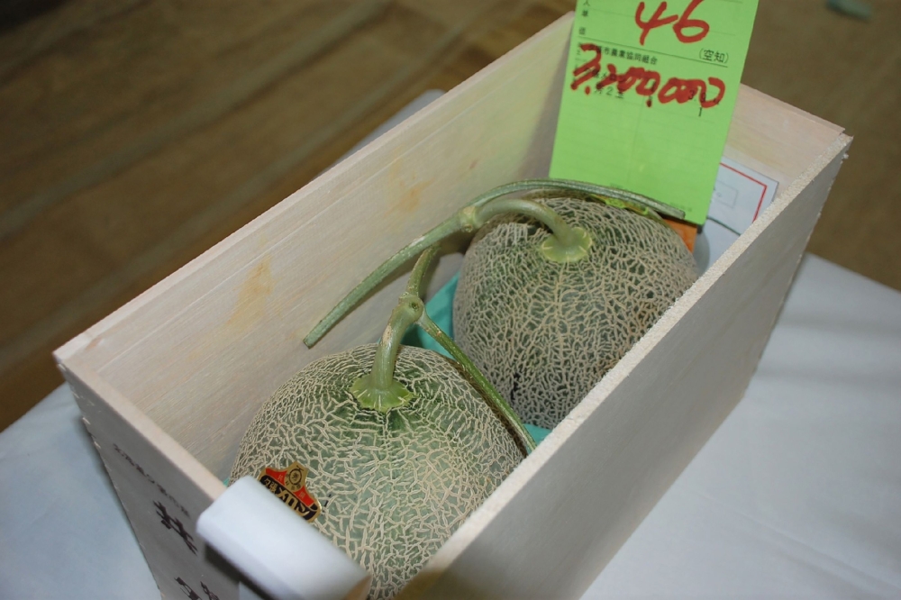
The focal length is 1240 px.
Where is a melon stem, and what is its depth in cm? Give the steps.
Position in the image: (468, 227)
Opposite edges: (304, 338), (674, 208)
Apparent span = √((674 - 304)² + (338 - 208)²) = 392 px
True span ≈ 21.6 cm
Depth = focal length × true span / apparent span = 1240 × 21.6 / 392 = 68.3 cm
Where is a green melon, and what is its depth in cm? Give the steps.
Position in the image: (563, 301)
Opposite edges: (473, 360), (673, 231)
Apparent span = √((673 - 473)² + (360 - 231)²) = 238 px
True span ≈ 13.3 cm
Depth = focal length × true span / apparent span = 1240 × 13.3 / 238 = 69.3 cm
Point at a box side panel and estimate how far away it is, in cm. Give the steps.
Position in the image: (321, 257)
Opposite edges: (137, 404), (562, 59)
Apparent span = √((562 - 137)² + (404 - 59)²) = 547 px
True span ≈ 30.2 cm
Depth = focal length × true span / apparent span = 1240 × 30.2 / 547 = 68.5 cm
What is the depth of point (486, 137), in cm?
76.0
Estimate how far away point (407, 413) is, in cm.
61.6
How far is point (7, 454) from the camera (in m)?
0.751
